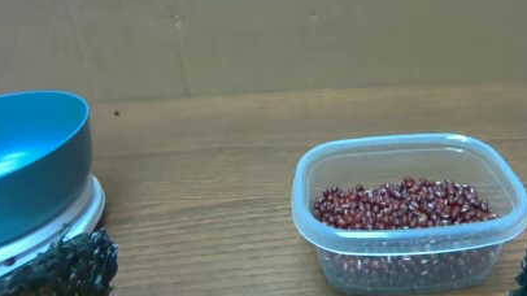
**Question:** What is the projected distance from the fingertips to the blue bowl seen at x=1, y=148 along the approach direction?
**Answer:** Around 0.27 m to go.

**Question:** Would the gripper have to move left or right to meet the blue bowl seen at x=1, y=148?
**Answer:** It's left for the blue bowl seen at x=1, y=148.

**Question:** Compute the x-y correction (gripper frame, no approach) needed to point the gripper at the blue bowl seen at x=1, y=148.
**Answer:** Move 0.31 m to the left and 0.14 m down.

